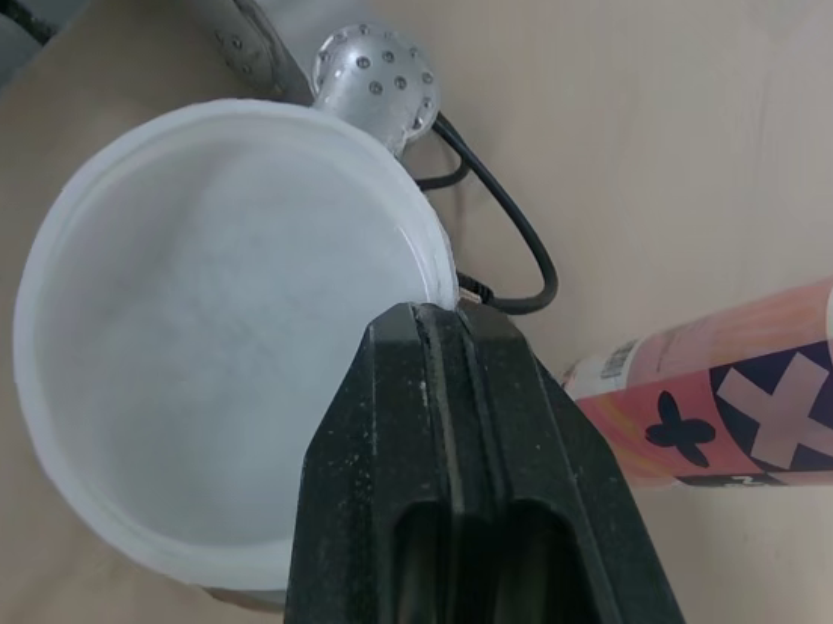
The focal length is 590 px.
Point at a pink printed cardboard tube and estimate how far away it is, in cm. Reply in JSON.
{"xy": [741, 397], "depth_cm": 20.5}
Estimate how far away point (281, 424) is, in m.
0.110
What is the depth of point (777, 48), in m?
0.500
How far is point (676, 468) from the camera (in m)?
0.240
